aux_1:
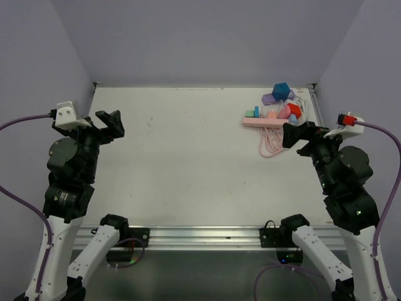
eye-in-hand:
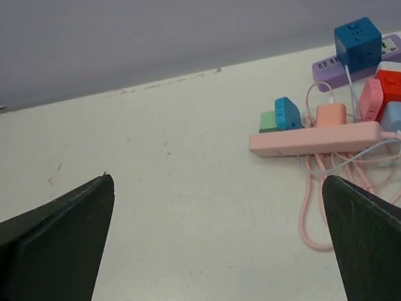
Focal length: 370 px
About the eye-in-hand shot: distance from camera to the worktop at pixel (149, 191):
25.6 inches.
